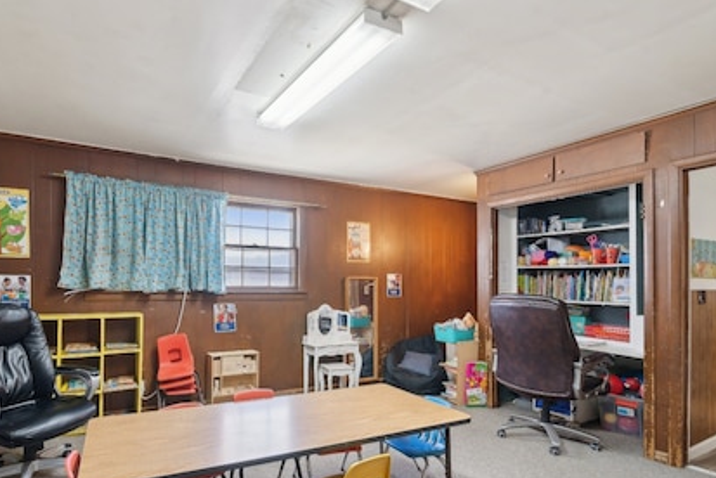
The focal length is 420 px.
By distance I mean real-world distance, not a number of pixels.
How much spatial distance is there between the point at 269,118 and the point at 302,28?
1.01 meters

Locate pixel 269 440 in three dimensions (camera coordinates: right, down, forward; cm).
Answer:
(-40, 89, 169)

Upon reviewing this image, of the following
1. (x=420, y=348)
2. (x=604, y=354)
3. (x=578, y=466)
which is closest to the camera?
(x=578, y=466)

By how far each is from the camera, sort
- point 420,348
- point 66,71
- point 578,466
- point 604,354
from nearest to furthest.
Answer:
point 66,71 → point 578,466 → point 604,354 → point 420,348

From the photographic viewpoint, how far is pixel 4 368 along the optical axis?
2.36 metres

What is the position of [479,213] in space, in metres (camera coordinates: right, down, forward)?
(1.20, -0.22, 4.70)

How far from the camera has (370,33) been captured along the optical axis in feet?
6.83

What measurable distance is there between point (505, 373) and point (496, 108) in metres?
2.08

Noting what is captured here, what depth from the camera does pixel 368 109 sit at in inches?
121

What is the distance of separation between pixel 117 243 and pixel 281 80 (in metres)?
2.17

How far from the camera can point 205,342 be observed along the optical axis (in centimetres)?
390

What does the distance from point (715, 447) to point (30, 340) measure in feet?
17.0

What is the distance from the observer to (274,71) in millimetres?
2425

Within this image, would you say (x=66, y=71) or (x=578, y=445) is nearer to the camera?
(x=66, y=71)

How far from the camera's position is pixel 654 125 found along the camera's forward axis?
3541mm

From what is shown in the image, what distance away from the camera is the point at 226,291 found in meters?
4.06

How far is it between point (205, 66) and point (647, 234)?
3325 mm

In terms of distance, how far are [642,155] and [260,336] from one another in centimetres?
359

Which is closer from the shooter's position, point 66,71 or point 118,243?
point 66,71

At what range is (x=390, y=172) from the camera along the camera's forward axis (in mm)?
4752

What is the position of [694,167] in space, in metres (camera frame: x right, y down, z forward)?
(2.23, -0.45, 3.34)

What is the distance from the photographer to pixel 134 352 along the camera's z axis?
3391mm

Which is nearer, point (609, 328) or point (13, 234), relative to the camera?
point (13, 234)
